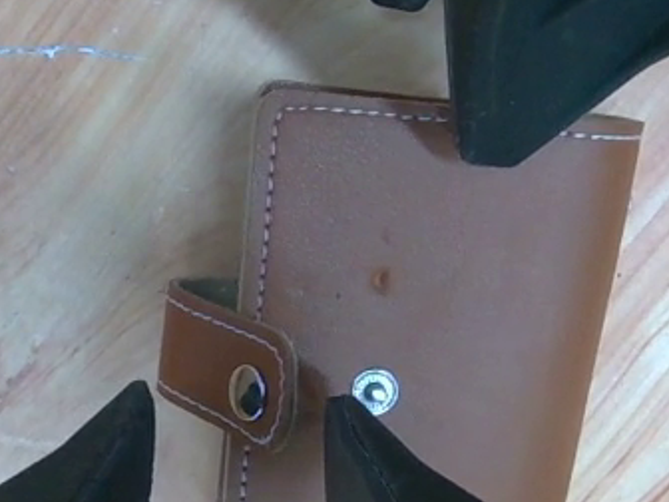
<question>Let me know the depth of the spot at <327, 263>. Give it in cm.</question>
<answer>15.2cm</answer>
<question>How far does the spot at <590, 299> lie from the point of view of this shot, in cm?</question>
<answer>16.6cm</answer>
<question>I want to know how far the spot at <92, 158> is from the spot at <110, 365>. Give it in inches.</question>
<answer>1.7in</answer>
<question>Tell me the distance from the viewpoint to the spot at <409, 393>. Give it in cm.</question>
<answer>15.9cm</answer>
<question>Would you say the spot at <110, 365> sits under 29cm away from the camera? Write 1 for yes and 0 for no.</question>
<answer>1</answer>
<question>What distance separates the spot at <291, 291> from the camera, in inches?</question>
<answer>6.0in</answer>
